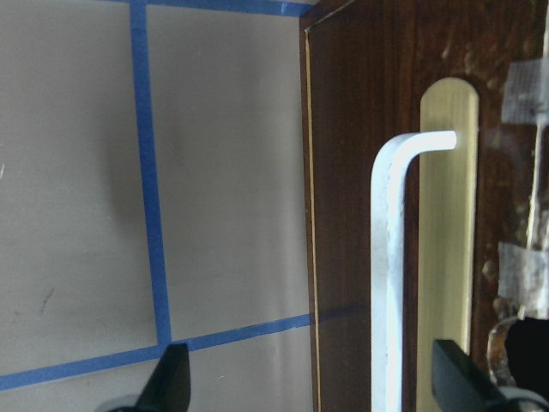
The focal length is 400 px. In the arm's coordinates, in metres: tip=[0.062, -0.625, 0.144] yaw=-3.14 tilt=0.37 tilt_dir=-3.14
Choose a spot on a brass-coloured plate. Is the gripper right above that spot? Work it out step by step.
Brass-coloured plate: pixel (450, 100)
Where the gripper would land: (224, 266)
Gap right in the image ≈ 0.058 m
Gap up in the image ≈ 0.098 m
Image right, in the arm's axes = (cos(yaw), sin(yaw)) = (cos(-3.14), sin(-3.14)) = (-1.000, -0.002)
Image up, in the arm's axes = (-sin(yaw), cos(yaw)) = (0.002, -1.000)
Move = gap right × image right + gap up × image up = 0.058 × (-1.000, -0.002) + 0.098 × (0.002, -1.000) = (-0.058, -0.098) m
New position = tip + move = (0.062, -0.625) + (-0.058, -0.098) = (0.004, -0.723) m
Distance to move = √((-0.058)² + (-0.098)²) = 0.114 m
Lined up (within 0.02 m)? 0.114 ≥ 0.02, so no
